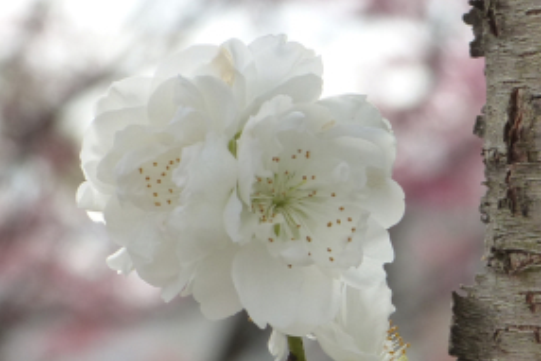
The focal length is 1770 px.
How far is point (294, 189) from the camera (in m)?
0.33
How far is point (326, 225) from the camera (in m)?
0.33
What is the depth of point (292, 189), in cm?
32.5
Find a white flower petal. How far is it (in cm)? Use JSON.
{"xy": [282, 292], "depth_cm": 32.6}
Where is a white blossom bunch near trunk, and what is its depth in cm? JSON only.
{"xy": [290, 263], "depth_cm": 32.3}
